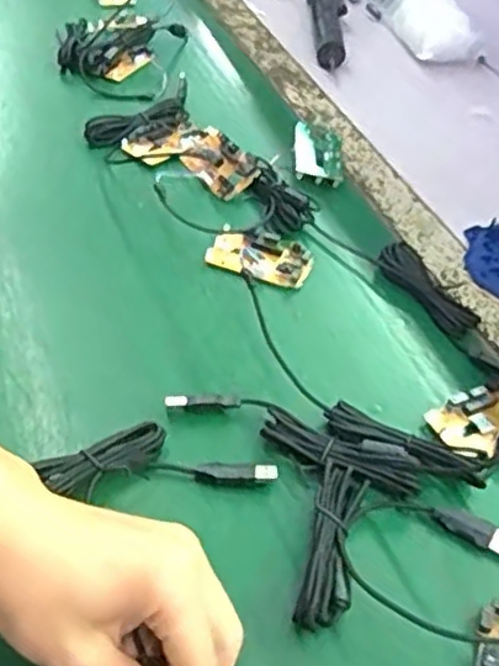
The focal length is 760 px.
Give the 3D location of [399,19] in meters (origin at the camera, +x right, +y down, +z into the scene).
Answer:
(0.197, -0.410, 0.981)

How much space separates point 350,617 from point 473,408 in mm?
173

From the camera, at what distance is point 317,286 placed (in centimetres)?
59.3

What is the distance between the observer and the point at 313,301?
0.58m

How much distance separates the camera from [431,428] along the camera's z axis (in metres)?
0.49

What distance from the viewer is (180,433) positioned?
0.47 meters

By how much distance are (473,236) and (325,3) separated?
0.48m

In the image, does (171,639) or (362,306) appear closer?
(171,639)

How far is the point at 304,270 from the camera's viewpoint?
591mm

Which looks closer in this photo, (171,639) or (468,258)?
(171,639)

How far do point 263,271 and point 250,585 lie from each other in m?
0.26

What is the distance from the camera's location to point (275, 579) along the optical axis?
411mm

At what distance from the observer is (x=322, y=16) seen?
0.95 m

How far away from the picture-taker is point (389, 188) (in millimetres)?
704

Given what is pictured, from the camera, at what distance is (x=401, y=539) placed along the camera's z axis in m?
0.44

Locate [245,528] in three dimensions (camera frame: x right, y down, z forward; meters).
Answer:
(-0.002, 0.110, 0.435)

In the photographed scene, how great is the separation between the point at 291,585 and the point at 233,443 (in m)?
0.10

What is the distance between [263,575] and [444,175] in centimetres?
50.7

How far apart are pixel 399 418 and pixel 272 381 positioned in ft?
0.29

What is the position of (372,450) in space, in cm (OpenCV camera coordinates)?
(7.4, 7.1, 46.0)
